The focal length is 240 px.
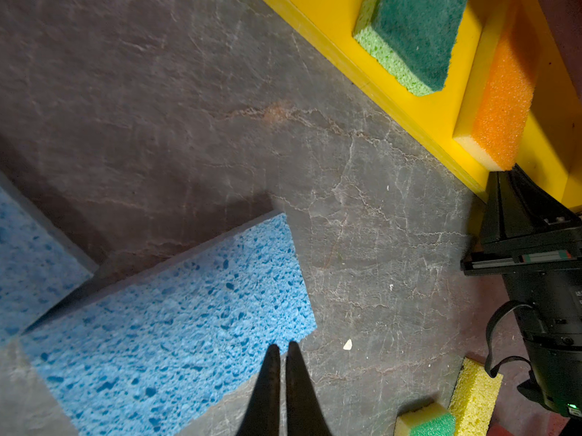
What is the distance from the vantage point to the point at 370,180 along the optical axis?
0.190m

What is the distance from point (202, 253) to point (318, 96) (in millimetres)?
115

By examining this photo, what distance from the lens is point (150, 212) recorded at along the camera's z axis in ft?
0.387

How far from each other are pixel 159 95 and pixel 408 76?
15.4 cm

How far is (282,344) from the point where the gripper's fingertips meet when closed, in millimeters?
55

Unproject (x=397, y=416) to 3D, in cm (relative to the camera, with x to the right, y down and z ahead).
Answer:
(10.2, 17.8, 24.0)

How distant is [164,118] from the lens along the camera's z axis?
4.60 inches

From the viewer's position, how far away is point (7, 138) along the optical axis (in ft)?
0.299

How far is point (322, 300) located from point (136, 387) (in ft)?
0.381

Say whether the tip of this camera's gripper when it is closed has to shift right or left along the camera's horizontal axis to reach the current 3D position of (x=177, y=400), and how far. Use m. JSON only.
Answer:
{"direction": "left", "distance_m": 0.052}

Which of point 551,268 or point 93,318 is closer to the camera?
point 93,318

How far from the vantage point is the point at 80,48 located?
9.9cm

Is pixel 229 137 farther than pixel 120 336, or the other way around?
pixel 229 137

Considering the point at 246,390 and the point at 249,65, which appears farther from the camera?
the point at 246,390

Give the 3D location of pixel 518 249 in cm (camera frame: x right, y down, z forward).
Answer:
(19.1, 2.4, 21.3)

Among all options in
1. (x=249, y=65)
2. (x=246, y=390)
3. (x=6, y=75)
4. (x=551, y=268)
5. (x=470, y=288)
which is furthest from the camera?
(x=470, y=288)

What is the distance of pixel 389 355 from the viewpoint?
22.4 cm

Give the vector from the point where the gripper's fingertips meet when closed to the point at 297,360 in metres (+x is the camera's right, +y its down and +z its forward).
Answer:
(0.006, -0.005, -0.011)

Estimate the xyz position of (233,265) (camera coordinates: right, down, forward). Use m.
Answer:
(-0.030, 0.023, 0.126)

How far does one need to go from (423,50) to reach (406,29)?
0.019 meters

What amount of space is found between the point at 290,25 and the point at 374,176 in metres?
0.110

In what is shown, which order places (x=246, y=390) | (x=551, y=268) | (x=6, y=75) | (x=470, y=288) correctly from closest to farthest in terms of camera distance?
(x=6, y=75) < (x=246, y=390) < (x=551, y=268) < (x=470, y=288)

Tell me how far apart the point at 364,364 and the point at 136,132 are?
22.4cm

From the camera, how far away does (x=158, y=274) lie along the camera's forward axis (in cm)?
10.9

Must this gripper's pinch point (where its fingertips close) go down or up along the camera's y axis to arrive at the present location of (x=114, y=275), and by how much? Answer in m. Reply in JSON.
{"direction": "up", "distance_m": 0.025}

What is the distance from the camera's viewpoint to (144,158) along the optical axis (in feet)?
0.375

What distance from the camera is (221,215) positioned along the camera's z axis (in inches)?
5.33
